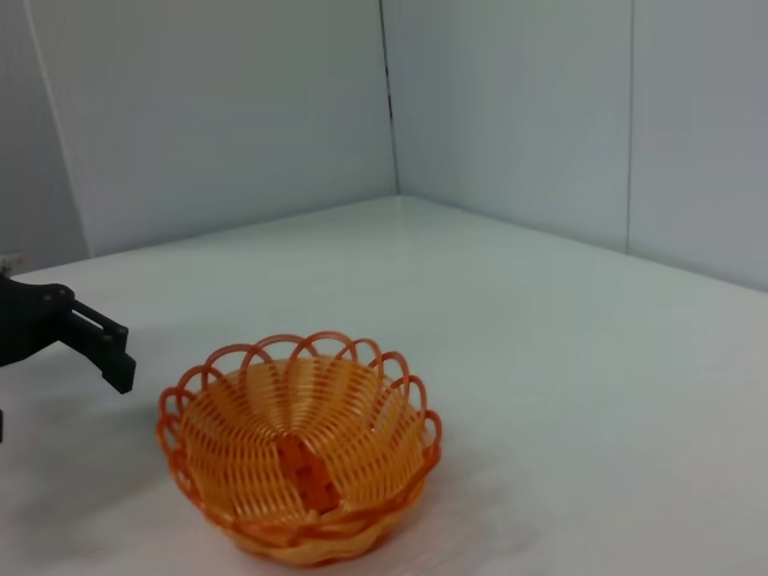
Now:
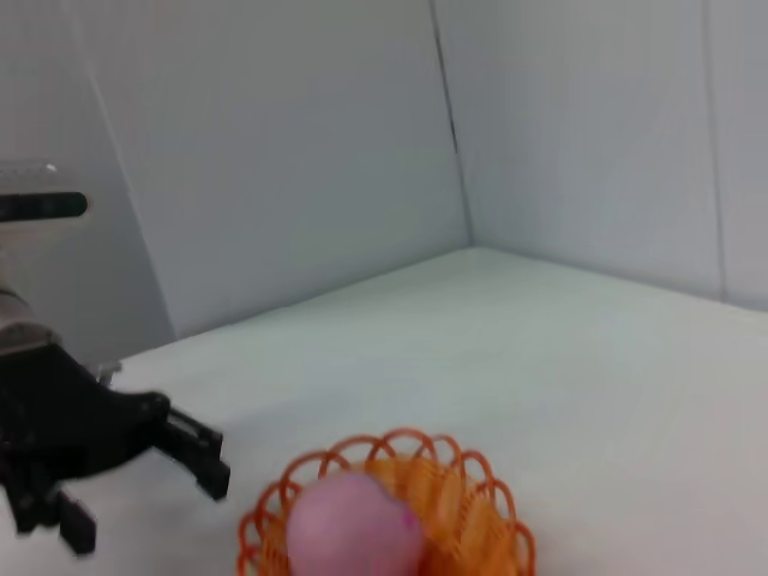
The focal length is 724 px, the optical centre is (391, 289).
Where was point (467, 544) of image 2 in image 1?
[378, 431]
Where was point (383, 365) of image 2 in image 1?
[305, 290]
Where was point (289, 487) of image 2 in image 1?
[211, 373]
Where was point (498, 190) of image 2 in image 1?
[428, 139]
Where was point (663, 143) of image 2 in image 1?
[586, 101]
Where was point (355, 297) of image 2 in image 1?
[279, 230]
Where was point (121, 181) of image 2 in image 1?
[42, 87]
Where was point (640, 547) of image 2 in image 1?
[534, 444]
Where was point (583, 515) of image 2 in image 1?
[486, 418]
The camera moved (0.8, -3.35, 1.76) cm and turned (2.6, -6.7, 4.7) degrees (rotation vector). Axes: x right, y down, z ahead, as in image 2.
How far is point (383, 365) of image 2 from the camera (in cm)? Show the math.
Same point in image 1: (305, 290)
Lens distortion: small
Without the rotation = (305, 290) rotated by (-2.6, 6.7, -4.7) degrees = (392, 326)
Disparity in y = 326 - 365 = -39 px
Pixels from centre = 326 - 289 = 37 px
Depth = (focal length * move down - pixels from centre * move ahead) / disparity = (724 * (-3.35) - 37 * 1.76) / (-39) = (-2425.4 - 65.12) / (-39) = -2490.52 / (-39) = 63.9 cm
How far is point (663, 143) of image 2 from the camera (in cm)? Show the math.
Same point in image 1: (586, 101)
Lens distortion: small
Without the rotation = (586, 101) rotated by (-2.6, 6.7, -4.7) degrees = (662, 110)
Disparity in y = 110 - 143 = -33 px
Pixels from centre = 110 - 289 = -179 px
Depth = (focal length * move down - pixels from centre * move ahead) / disparity = (724 * (-3.35) - (-179) * 1.76) / (-33) = (-2425.4 - (-315.04)) / (-33) = -2110.36 / (-33) = 64.0 cm
